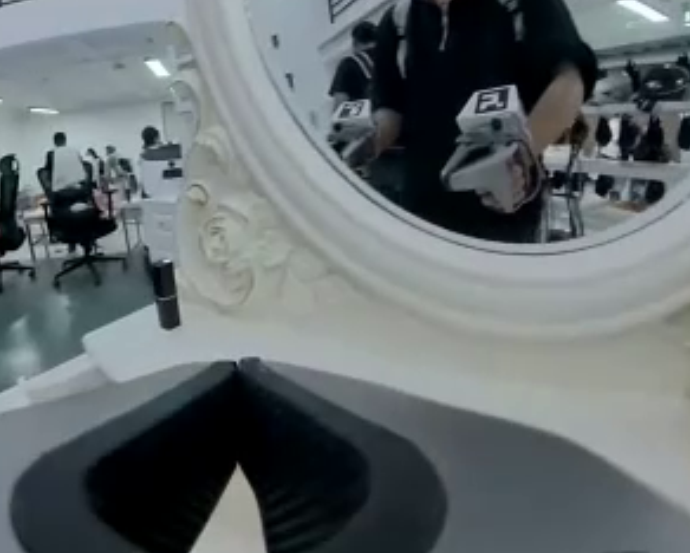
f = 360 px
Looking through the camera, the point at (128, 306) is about 2.185 m away.
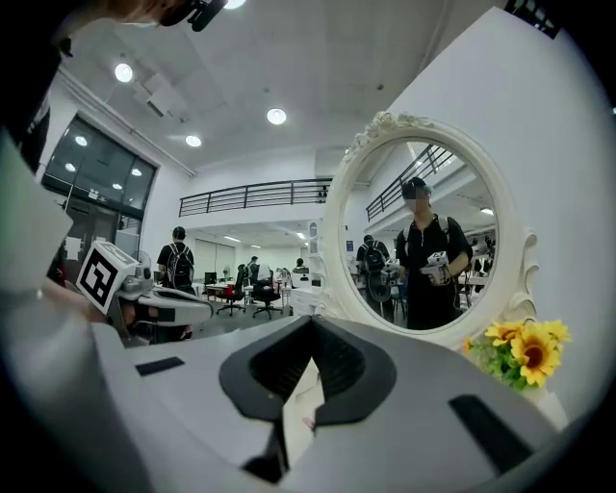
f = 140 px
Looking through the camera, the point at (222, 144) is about 3.806 m away.
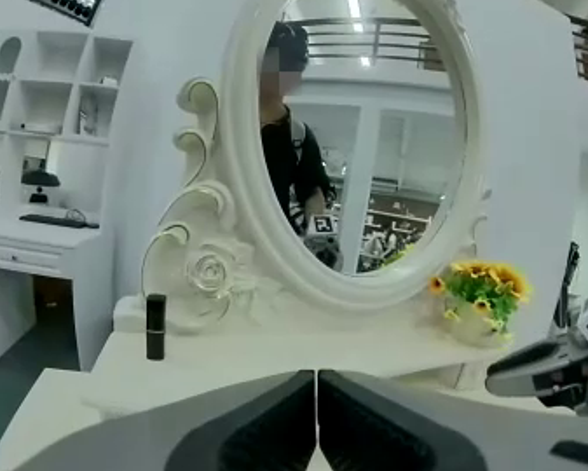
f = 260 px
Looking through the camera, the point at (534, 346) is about 0.243 m away.
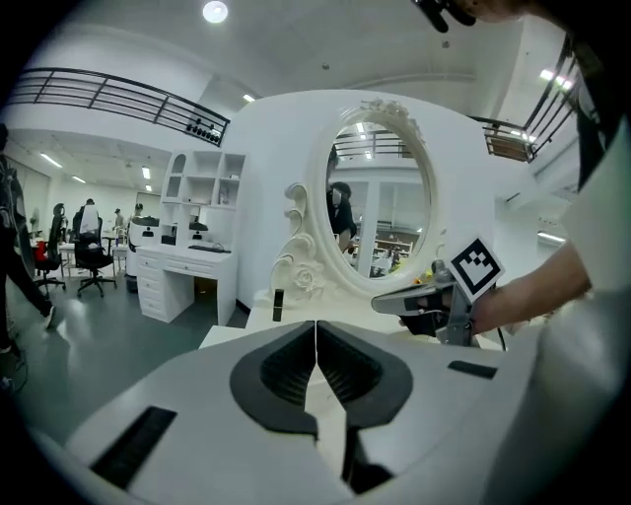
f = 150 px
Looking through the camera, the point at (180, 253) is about 1.134 m away.
